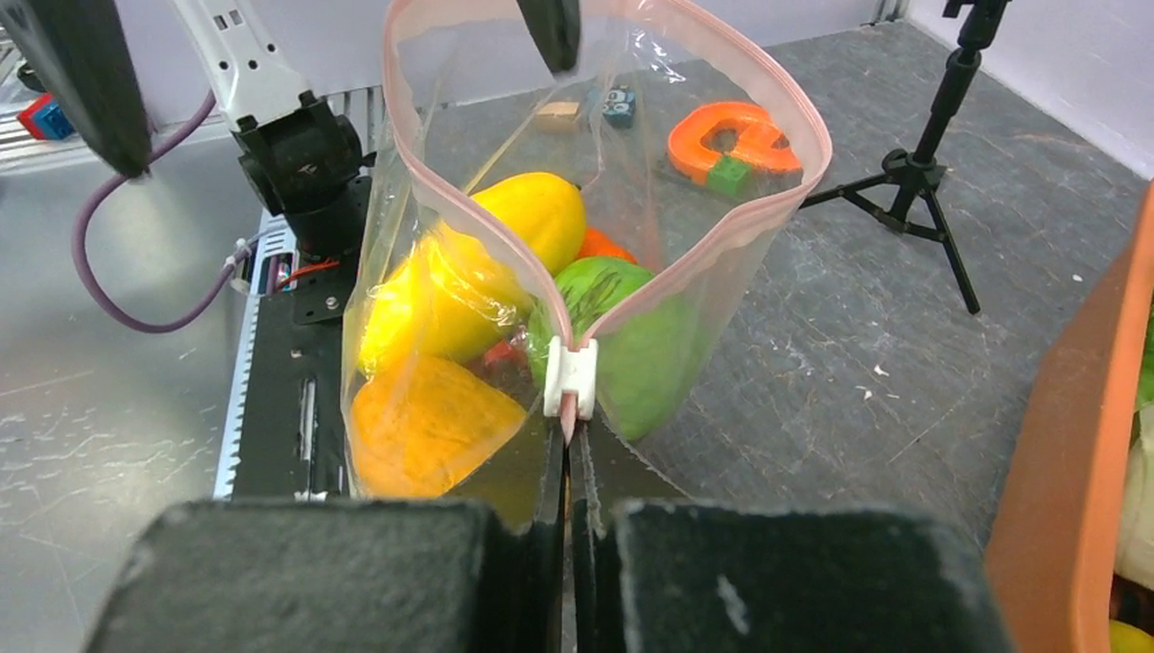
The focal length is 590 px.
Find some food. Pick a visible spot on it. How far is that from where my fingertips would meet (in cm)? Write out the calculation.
Where the fingertips would meet: pixel (567, 394), depth ≈ 15.0 cm
Food: pixel (434, 422), depth ≈ 20.5 cm
Ahead = object depth - fingertip depth = 20.5 - 15.0 = 5.5 cm
Right of the fingertips ≈ -4.7 cm
Down from the fingertips ≈ 1.6 cm
Straight-line distance = sqrt(ahead^2 + right^2 + down^2) = sqrt(5.5^2 + (-4.7)^2 + 1.6^2) = 7.4 cm
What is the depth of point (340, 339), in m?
0.484
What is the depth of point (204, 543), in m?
0.032
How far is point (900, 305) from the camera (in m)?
0.471
